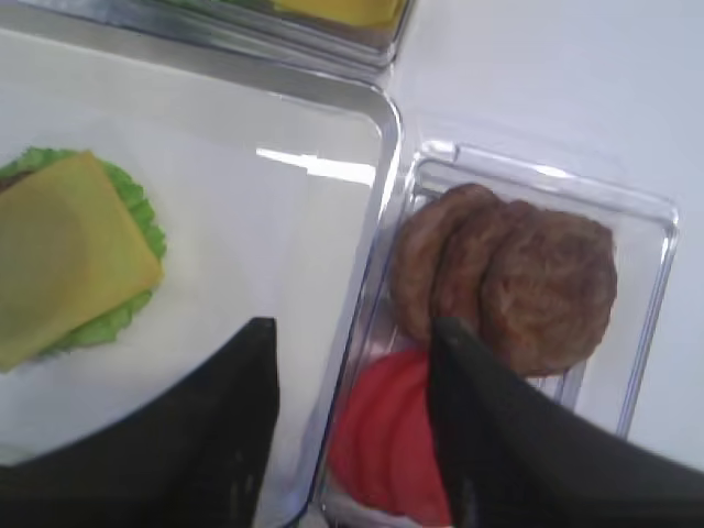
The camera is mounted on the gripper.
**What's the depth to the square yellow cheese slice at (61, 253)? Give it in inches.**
10.7

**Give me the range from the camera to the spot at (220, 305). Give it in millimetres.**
313

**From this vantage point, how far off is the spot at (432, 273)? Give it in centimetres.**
25.5

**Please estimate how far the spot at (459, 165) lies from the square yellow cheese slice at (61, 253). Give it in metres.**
0.218

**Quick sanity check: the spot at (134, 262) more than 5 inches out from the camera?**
yes

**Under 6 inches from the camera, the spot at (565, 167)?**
no

